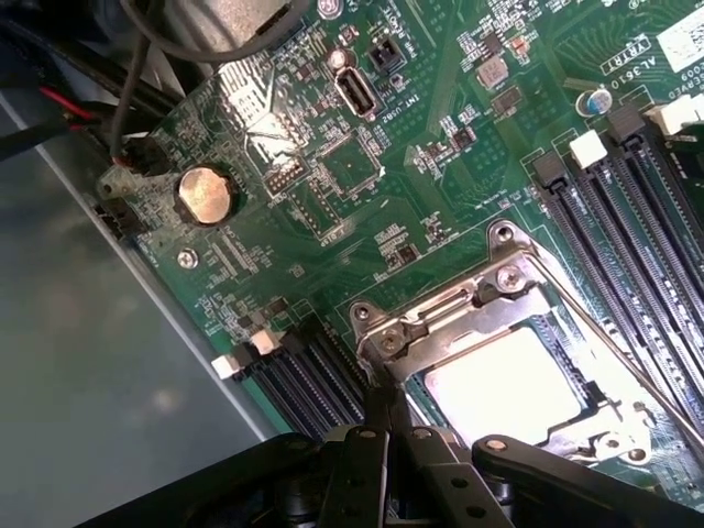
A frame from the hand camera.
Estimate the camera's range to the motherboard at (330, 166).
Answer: 14.5 centimetres
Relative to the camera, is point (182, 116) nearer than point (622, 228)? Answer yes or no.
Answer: No
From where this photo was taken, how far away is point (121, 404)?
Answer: 13.4 centimetres
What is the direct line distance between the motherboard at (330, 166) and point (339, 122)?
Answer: 1.4 centimetres
